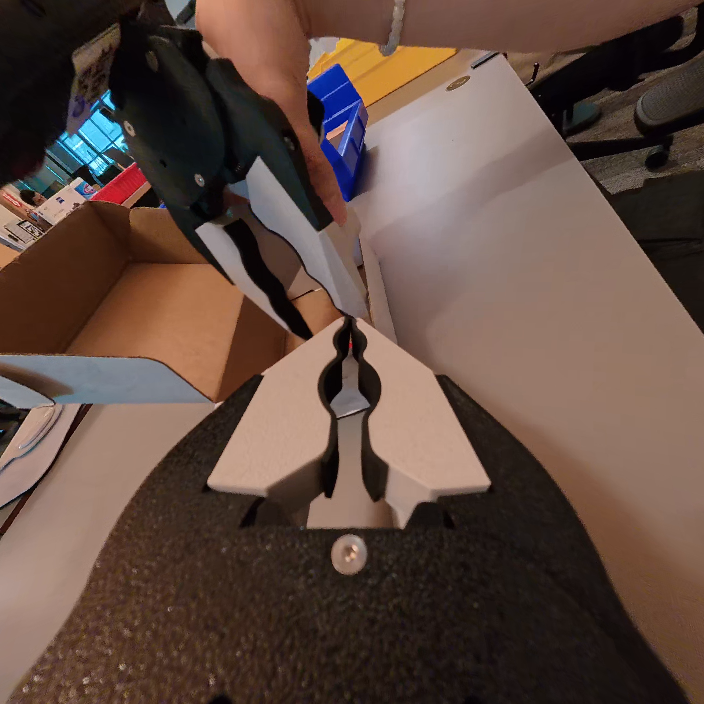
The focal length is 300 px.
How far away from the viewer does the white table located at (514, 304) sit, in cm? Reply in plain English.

Along the camera's viewing axis, the white table located at (514, 304) is 18.2cm out.

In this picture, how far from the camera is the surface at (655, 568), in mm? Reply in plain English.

From where the picture was taken, the surface at (655, 568) is about 99mm away.

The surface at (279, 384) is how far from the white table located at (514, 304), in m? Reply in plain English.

Taking depth into account, the white table located at (514, 304) and the surface at (279, 384) are 0.157m apart.

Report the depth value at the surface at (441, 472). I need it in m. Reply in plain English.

Relative to the camera, the surface at (441, 472) sits at a depth of 0.068m.

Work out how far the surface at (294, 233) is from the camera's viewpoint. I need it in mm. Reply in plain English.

The surface at (294, 233) lies at roughly 150mm from the camera.

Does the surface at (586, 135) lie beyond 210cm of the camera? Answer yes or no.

No.

